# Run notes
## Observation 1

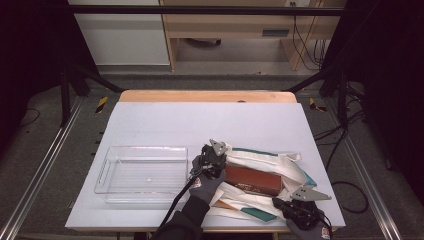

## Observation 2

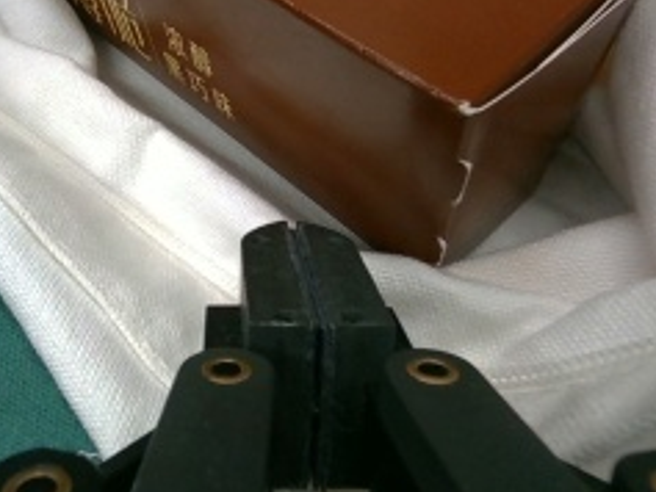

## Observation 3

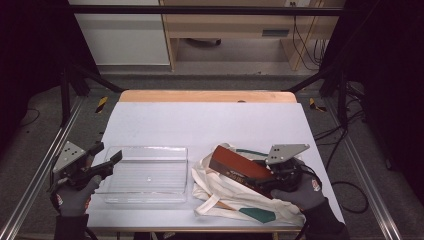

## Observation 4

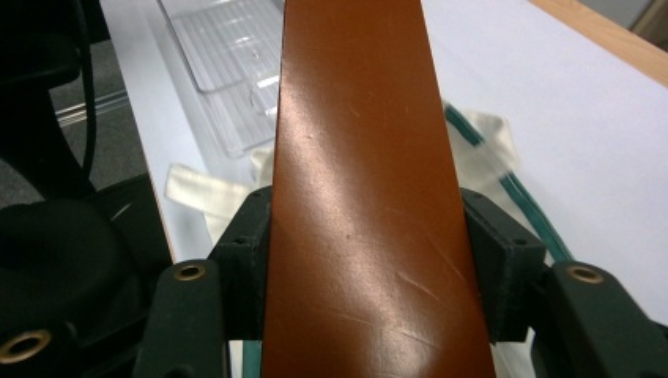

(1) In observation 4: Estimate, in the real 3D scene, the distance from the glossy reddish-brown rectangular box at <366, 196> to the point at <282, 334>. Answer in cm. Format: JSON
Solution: {"result_cm": 3.9}
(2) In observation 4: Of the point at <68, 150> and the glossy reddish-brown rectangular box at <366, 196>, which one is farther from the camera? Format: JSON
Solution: {"result": "point at <68, 150>"}
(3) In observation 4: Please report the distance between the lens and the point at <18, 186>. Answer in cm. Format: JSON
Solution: {"result_cm": 105.3}
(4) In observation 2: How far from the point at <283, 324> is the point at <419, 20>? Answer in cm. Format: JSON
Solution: {"result_cm": 5.0}
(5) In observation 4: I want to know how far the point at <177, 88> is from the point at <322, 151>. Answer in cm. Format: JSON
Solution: {"result_cm": 32.4}
